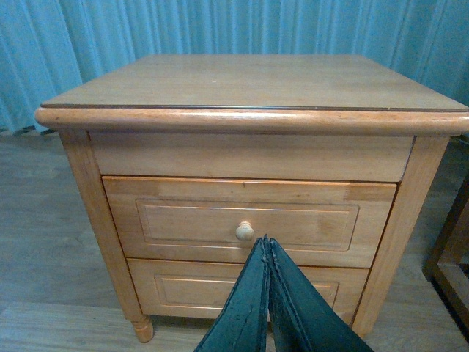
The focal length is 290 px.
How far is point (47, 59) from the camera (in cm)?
133.3
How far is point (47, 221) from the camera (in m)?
0.976
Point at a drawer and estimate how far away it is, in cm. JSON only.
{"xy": [327, 224], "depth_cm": 39.1}
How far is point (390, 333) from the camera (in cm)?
61.2
